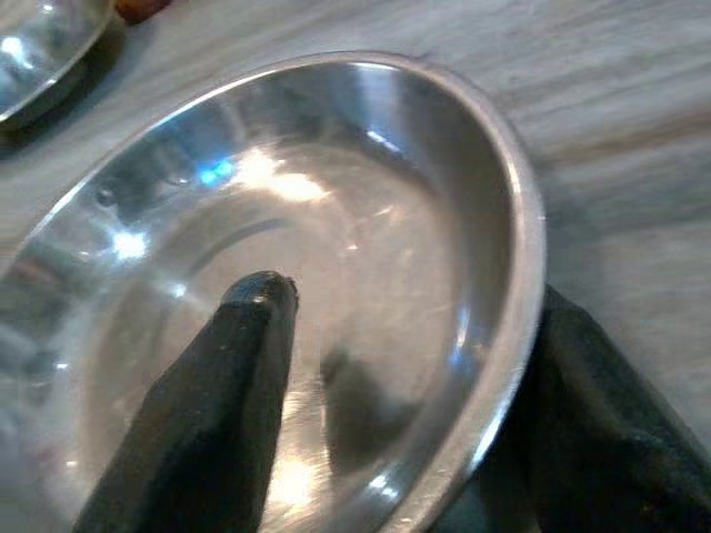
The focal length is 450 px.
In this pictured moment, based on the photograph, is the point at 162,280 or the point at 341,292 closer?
the point at 341,292

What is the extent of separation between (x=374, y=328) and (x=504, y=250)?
1.65 inches

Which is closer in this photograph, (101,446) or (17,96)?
(101,446)

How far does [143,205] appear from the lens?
180 mm

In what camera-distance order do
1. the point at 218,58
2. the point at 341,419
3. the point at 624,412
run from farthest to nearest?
the point at 218,58
the point at 341,419
the point at 624,412

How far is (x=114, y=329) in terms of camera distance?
16.5 centimetres

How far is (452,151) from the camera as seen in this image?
0.404 feet

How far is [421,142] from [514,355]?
0.085m

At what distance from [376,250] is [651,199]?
0.232 ft

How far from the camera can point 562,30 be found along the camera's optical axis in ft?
0.492

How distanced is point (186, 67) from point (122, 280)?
0.506 ft

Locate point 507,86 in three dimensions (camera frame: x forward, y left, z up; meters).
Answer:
(0.143, -0.048, 0.057)

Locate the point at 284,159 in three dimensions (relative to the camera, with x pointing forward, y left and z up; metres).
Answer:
(0.173, 0.028, 0.040)

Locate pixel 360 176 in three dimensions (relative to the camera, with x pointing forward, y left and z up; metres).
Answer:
(0.153, -0.001, 0.030)

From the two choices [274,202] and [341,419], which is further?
[274,202]

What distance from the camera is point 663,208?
10.2cm

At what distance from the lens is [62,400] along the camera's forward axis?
0.502ft

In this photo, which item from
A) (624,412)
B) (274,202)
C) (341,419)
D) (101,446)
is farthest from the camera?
(274,202)

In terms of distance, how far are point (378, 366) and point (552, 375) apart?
0.167 feet

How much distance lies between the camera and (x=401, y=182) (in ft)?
0.467

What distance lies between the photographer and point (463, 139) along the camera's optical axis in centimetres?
11.7

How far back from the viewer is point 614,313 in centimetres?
9.2

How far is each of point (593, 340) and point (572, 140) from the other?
0.073 meters
